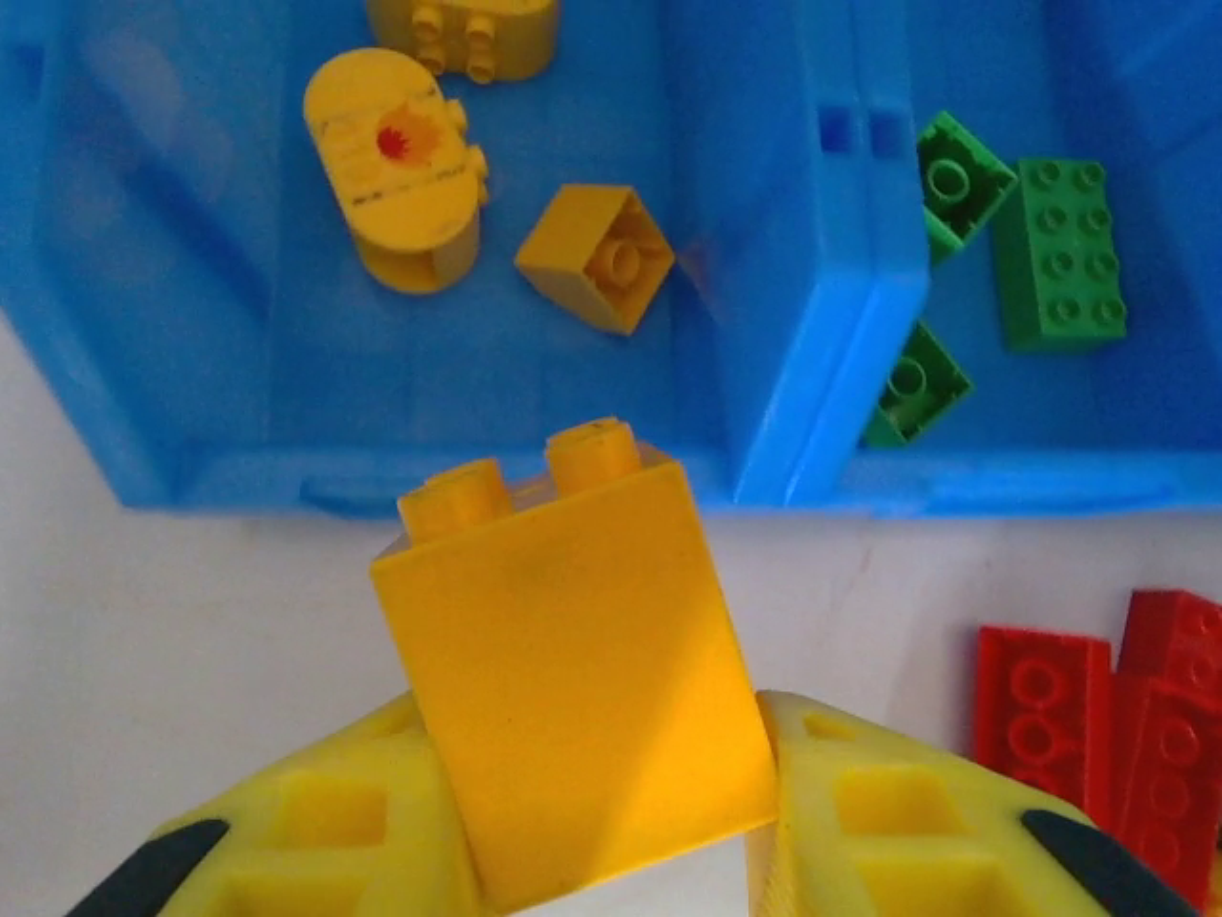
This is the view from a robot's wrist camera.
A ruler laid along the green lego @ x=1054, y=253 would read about 6 cm.
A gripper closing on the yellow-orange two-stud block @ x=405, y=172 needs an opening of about 4 cm.
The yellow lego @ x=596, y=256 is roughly 4 cm across.
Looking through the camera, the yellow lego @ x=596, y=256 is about 22 cm away.
